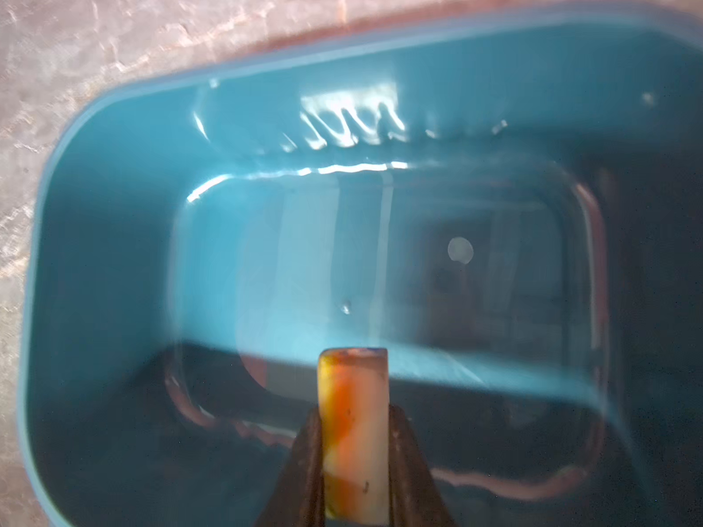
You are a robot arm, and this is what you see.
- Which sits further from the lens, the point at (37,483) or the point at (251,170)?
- the point at (251,170)
